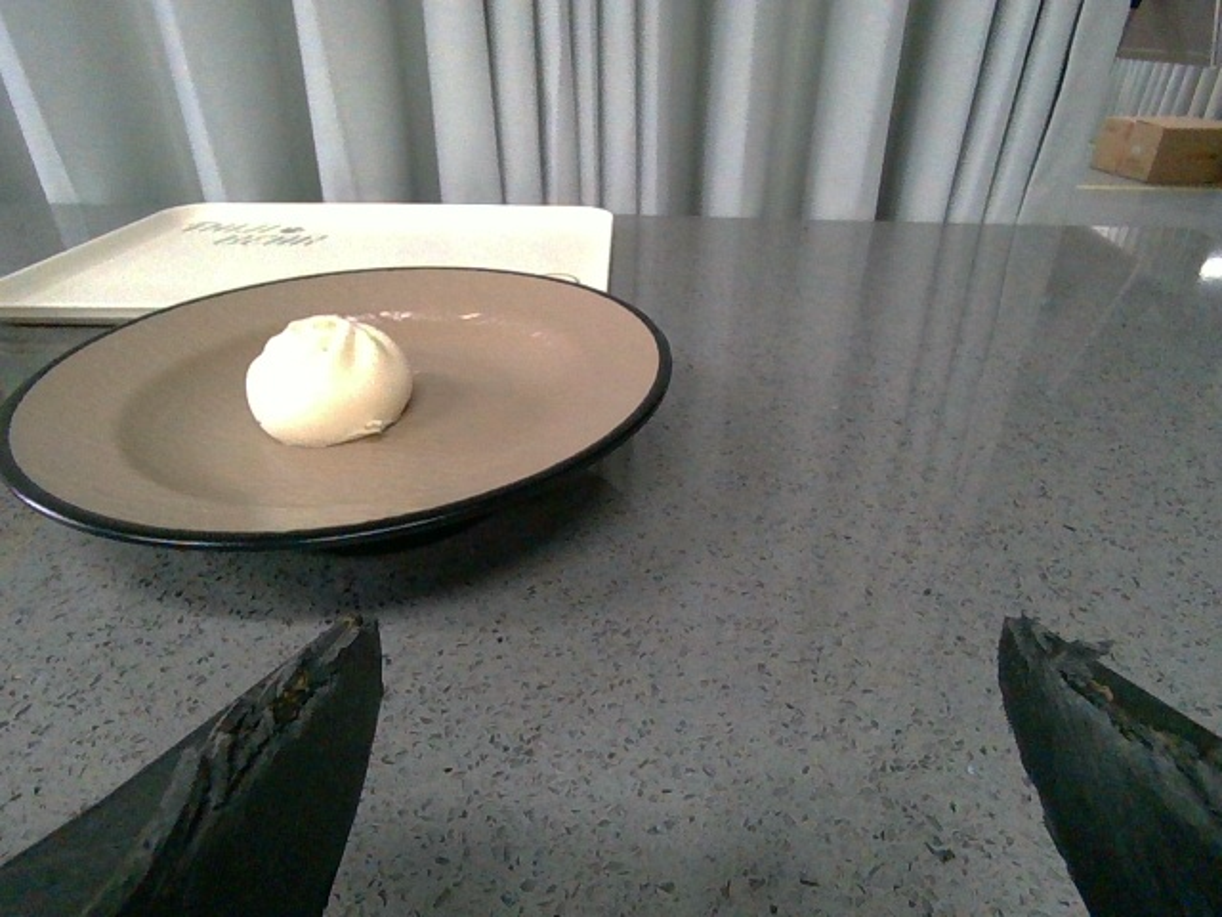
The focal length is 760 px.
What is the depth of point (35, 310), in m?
0.431
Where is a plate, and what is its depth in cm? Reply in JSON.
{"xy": [537, 411], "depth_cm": 29.3}
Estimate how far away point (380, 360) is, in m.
0.271
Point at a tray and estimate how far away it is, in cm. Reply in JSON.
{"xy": [440, 239], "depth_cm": 58.3}
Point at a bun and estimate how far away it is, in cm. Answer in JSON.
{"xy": [329, 379], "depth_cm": 26.1}
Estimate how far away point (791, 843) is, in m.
0.163
